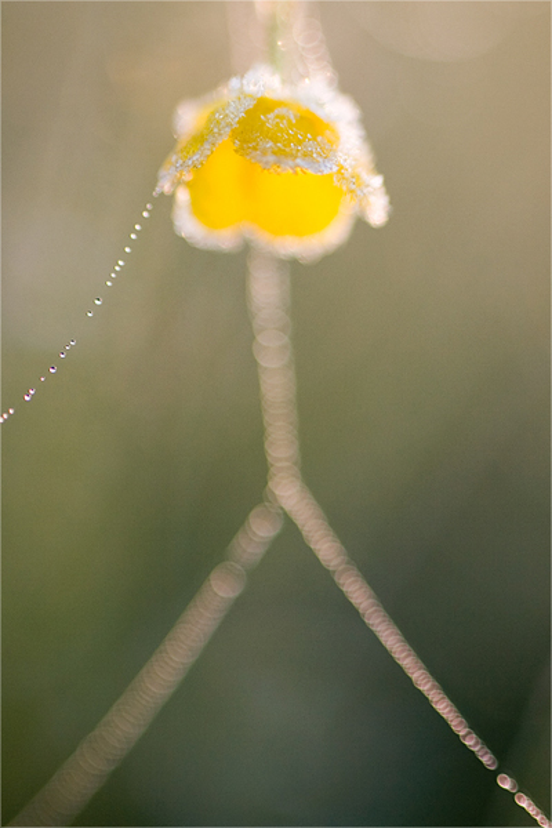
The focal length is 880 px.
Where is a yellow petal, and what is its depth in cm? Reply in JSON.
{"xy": [261, 196], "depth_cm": 8.1}
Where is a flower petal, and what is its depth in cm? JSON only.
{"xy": [286, 137], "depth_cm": 7.0}
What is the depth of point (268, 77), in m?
0.073
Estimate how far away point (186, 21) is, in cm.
11.5
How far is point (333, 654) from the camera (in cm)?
11.8
